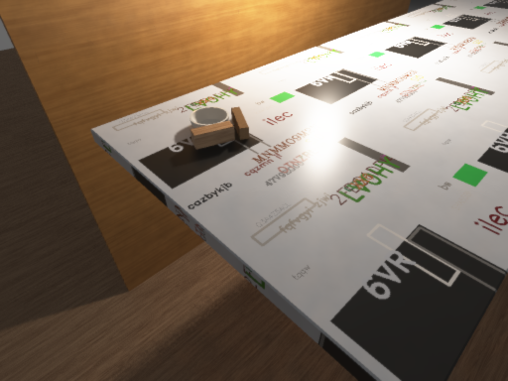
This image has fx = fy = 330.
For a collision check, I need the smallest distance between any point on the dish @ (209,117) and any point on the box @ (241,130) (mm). 8
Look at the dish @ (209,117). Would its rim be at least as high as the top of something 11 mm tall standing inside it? yes
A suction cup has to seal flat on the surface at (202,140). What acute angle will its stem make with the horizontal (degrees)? 0
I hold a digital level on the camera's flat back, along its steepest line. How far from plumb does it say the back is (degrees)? 40
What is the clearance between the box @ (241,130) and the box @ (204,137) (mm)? 9
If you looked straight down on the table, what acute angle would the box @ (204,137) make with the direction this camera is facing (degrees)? 67
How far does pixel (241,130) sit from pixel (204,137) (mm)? 65
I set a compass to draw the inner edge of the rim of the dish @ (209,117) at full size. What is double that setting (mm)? 65
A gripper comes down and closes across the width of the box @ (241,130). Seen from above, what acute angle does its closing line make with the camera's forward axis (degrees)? 77
